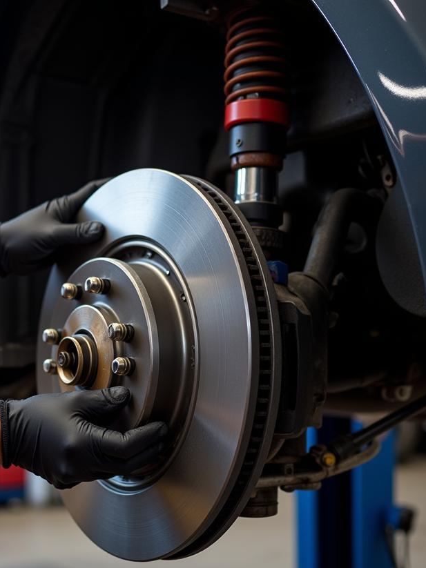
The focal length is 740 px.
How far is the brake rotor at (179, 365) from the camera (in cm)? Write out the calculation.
Edges: (157, 168), (157, 559)
Real size ≈ 37.2 cm
Apparent size = 559 - 168 = 391 px
Distance from the camera = focal length × real size / apparent size = 740 × 37.2 / 391 = 70.4 cm
